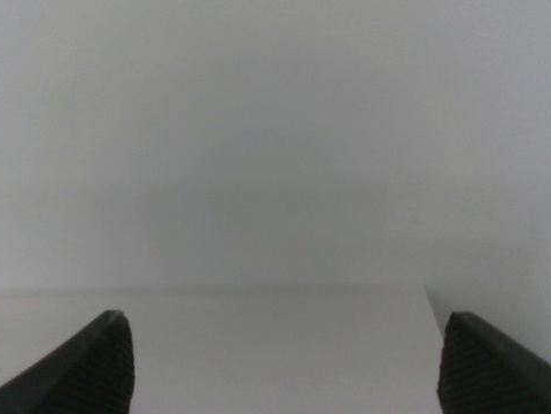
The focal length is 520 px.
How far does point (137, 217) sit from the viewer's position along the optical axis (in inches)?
25.37

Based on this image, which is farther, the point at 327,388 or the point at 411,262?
the point at 411,262

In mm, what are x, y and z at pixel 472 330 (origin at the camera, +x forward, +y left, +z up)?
(105, -39, -25)

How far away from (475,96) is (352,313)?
0.305m

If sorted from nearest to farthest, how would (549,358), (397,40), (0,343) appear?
1. (397,40)
2. (0,343)
3. (549,358)

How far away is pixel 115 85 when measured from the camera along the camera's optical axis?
54.6cm

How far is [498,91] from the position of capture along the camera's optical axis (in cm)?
56.0

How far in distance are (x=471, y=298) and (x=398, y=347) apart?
16.0cm

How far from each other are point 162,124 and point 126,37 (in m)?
0.099

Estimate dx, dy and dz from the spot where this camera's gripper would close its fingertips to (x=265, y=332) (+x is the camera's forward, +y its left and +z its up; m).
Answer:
(0.535, 0.016, -0.127)

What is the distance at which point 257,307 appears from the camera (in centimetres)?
68.9

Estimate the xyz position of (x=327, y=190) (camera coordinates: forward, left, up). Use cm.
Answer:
(62.7, -6.3, 2.0)

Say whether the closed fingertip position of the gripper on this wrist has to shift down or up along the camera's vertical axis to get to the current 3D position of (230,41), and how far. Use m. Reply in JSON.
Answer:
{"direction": "up", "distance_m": 0.197}

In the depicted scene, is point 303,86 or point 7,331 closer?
point 303,86

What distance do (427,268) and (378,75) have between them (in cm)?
28.3

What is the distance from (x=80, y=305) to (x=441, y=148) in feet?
1.630

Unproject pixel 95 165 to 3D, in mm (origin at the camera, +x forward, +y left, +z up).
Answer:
(601, 209, 49)

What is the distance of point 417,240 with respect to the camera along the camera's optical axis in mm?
672

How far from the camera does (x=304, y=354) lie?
2.051ft

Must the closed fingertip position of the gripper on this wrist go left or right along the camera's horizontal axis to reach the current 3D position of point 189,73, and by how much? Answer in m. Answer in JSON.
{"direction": "left", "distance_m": 0.092}

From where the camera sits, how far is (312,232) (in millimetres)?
661

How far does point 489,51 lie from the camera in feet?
1.754

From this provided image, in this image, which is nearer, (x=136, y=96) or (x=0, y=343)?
(x=136, y=96)

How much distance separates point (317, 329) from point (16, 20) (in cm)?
48.1

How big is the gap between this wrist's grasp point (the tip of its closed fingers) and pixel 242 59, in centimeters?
45.3

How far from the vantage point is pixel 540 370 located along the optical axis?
0.296ft

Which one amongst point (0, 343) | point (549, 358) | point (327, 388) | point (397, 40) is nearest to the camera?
point (397, 40)
